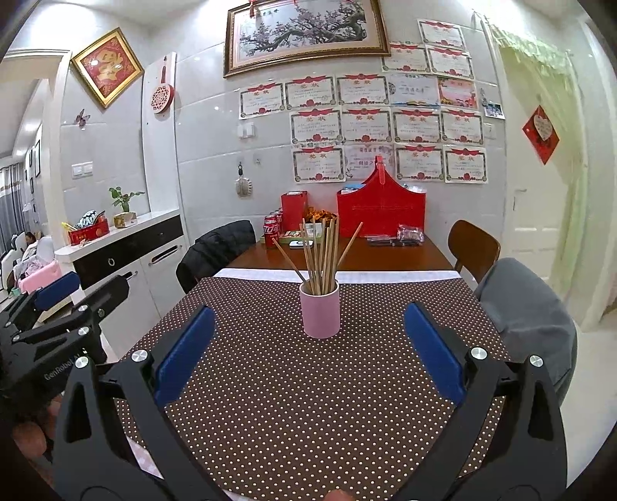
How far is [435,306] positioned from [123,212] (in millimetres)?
1617

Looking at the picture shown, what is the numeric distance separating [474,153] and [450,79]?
0.430m

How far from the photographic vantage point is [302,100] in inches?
44.28

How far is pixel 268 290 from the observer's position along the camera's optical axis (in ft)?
2.229

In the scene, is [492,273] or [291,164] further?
[291,164]

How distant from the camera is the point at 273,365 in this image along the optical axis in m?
0.403

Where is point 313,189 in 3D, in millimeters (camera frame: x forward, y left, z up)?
(1269, -20, 257)

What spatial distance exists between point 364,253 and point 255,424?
0.727m

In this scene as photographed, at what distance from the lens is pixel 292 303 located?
23.99 inches

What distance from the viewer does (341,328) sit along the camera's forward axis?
49.5 cm

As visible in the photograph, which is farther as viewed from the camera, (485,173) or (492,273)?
(485,173)

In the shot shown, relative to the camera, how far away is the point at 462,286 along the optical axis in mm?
572

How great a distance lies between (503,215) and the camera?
1065mm

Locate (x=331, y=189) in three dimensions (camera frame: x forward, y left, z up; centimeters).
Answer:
(124.8, -11.6, 25.8)

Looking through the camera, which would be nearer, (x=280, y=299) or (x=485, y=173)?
(x=280, y=299)

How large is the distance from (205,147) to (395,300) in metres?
1.359

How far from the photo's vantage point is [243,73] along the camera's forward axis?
1124mm

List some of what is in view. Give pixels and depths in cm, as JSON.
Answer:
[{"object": "desk", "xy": [385, 258], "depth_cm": 84.2}]
